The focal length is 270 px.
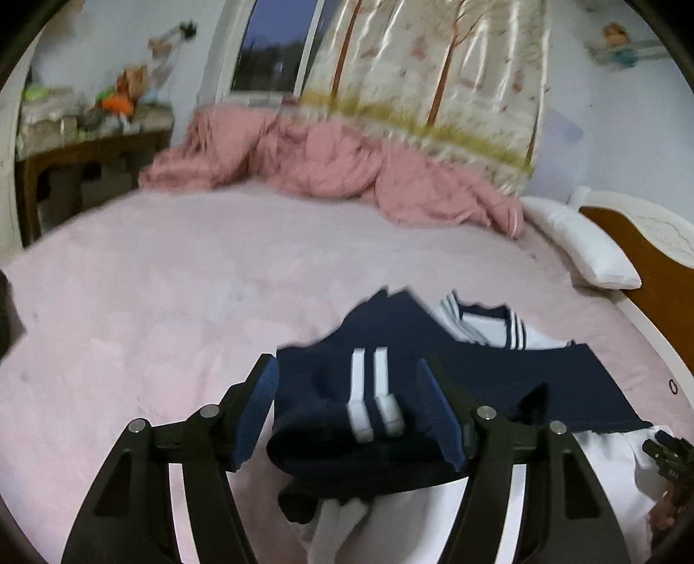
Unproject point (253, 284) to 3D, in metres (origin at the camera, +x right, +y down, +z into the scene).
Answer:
(-0.137, -0.007, 0.383)

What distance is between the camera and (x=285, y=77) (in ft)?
3.571

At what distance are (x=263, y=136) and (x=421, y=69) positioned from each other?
2.644 ft

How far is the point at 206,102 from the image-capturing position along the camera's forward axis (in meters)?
1.091

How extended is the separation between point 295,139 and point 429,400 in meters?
1.006

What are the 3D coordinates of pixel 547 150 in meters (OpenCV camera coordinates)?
(1.119, -0.768, 1.008)

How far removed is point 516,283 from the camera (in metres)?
0.625

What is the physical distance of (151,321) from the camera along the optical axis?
10.30 inches

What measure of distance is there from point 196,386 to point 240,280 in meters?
0.202

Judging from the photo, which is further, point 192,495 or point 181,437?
point 181,437

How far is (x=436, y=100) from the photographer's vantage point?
3.186ft

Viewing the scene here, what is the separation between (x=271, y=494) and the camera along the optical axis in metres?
0.152

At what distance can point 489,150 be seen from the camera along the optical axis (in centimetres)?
101.1

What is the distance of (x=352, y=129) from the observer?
92.6 centimetres

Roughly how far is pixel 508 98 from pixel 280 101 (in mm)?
1144

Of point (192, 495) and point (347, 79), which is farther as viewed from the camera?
point (347, 79)

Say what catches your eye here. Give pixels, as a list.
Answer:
- wooden side table [87, 160]

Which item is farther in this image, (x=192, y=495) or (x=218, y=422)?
(x=218, y=422)
